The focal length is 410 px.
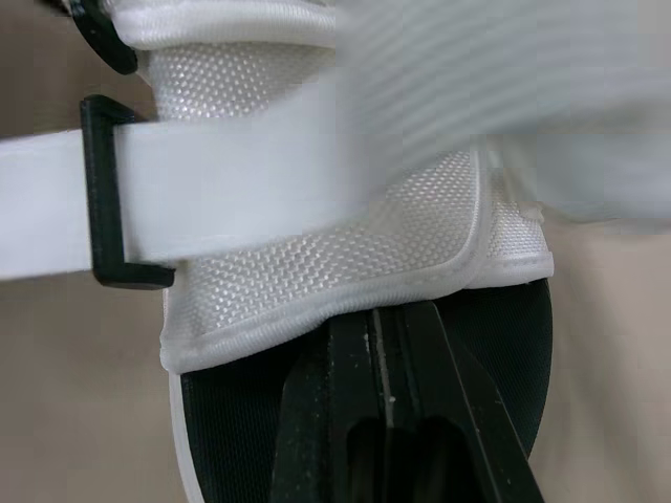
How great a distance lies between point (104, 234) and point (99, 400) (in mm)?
59

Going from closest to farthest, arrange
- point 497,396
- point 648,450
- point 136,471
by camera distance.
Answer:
point 497,396 → point 136,471 → point 648,450

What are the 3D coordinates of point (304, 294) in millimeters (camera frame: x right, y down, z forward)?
(-5, 8, 72)

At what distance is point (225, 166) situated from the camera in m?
0.07

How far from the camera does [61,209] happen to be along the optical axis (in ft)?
0.21

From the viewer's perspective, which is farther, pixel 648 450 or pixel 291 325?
pixel 648 450

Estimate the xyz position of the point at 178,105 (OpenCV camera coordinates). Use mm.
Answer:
(-28, -26, 73)

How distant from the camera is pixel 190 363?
76mm

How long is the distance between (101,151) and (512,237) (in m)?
0.09

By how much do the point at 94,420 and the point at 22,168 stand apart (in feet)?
0.21

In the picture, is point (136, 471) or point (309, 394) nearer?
point (309, 394)

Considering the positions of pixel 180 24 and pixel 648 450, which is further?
pixel 648 450

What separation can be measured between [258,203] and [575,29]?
2.49 inches

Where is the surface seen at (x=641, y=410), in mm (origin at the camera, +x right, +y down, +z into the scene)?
(101, 52, 131)

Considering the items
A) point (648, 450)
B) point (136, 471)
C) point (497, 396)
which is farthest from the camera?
point (648, 450)

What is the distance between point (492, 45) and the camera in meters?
0.07

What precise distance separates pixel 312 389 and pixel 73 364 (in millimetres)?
74

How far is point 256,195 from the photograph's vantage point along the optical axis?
6.8 centimetres

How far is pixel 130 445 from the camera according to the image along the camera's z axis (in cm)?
9.6

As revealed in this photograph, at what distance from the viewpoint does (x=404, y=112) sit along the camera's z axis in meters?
0.07

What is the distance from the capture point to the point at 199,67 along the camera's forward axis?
0.07 m

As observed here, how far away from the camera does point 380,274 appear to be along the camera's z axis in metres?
0.07
